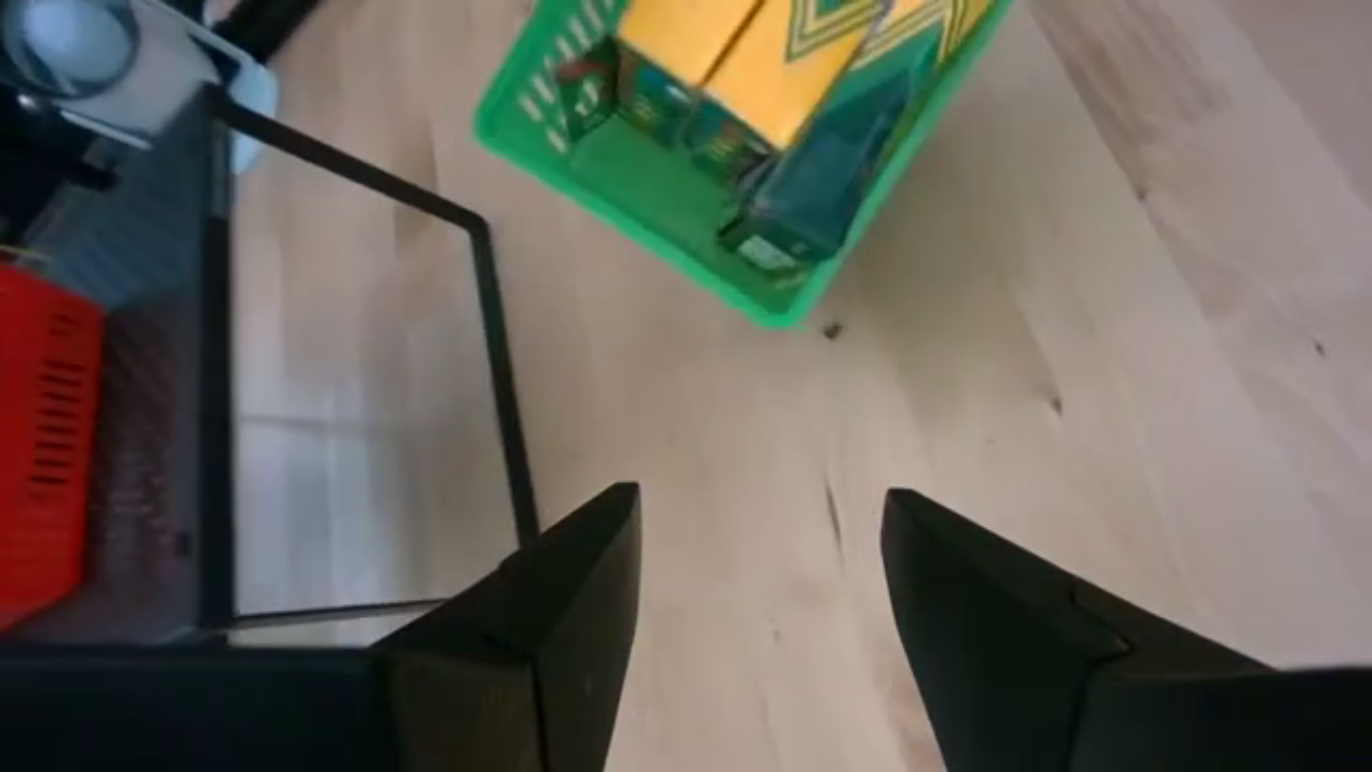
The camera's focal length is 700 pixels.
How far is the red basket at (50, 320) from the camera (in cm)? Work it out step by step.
Physical span ≈ 12.1 cm
Edge pixels: (50, 286), (50, 603)
Span in pixels = 603 - 286 = 317 px
Depth = focal length · physical span / span in pixels = 700 · 12.1 / 317 = 26.7 cm
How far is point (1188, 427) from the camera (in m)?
0.210
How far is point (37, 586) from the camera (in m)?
0.239
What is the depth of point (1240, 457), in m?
0.203
